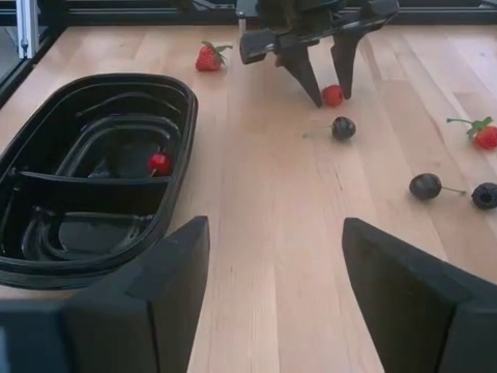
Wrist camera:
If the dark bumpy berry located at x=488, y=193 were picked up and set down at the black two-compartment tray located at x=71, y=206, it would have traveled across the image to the left.
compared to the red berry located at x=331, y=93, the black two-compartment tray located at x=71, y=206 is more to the left in this shot.
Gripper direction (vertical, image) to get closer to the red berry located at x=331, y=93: up.
